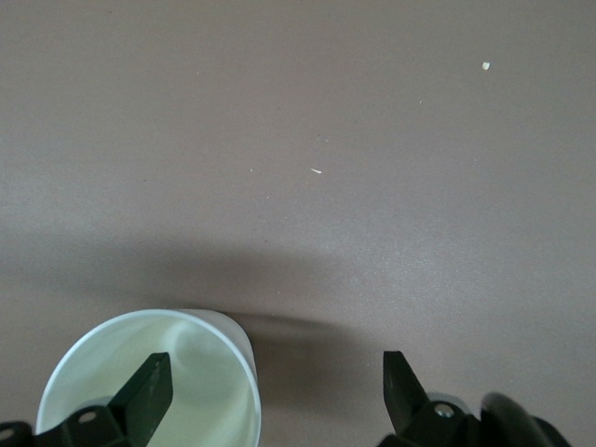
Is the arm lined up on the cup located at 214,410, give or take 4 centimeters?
no

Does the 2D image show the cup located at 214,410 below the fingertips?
yes

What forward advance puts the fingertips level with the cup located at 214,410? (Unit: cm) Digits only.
3.0

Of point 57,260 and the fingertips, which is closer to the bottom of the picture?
the fingertips

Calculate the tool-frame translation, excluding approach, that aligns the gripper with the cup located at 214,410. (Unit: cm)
left by 3.6 and down by 4.7

